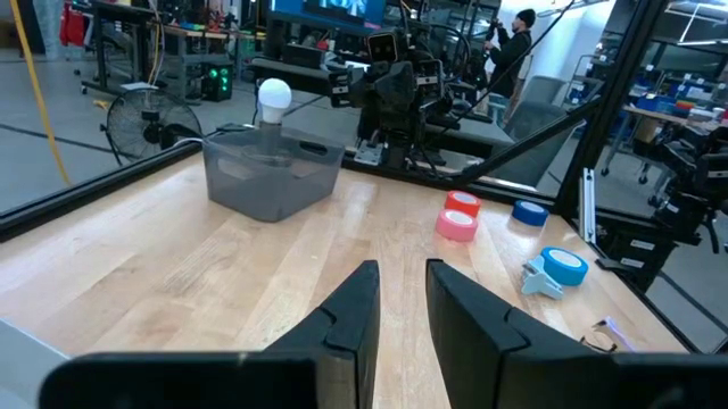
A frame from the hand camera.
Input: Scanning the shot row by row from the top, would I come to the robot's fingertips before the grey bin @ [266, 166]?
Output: No.
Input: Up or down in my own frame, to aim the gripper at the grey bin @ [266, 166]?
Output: Down.
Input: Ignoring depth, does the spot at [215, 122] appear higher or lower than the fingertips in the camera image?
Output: Higher.
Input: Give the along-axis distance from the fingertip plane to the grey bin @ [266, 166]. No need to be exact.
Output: Around 34 centimetres.
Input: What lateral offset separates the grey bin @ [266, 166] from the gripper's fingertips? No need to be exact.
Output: 13 centimetres to the left.
